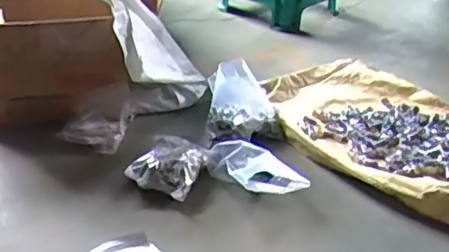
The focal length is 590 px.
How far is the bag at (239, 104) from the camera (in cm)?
136.6
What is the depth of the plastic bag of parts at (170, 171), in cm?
127.0
